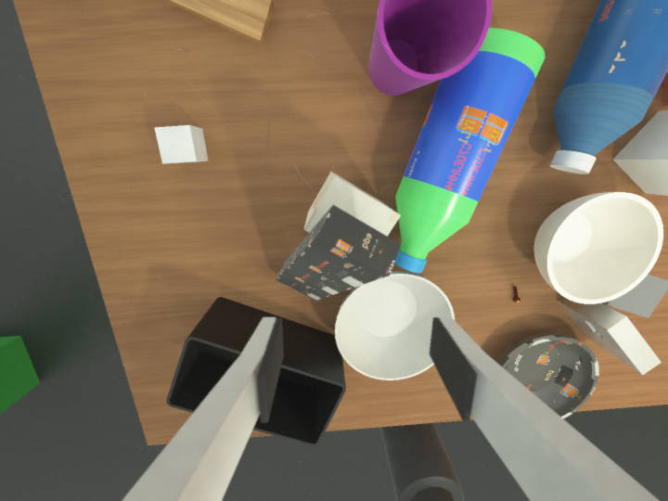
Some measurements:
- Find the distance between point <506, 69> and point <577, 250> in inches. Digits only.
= 8.7
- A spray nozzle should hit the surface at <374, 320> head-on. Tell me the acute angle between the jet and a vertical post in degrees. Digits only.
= 0
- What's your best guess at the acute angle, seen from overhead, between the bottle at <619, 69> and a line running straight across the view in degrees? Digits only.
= 75
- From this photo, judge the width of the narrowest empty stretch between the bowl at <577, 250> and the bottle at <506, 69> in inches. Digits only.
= 3.0
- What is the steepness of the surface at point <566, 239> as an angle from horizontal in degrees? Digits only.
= 0
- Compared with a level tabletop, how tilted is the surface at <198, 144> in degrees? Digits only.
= 90
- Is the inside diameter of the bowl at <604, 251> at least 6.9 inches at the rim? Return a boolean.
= false
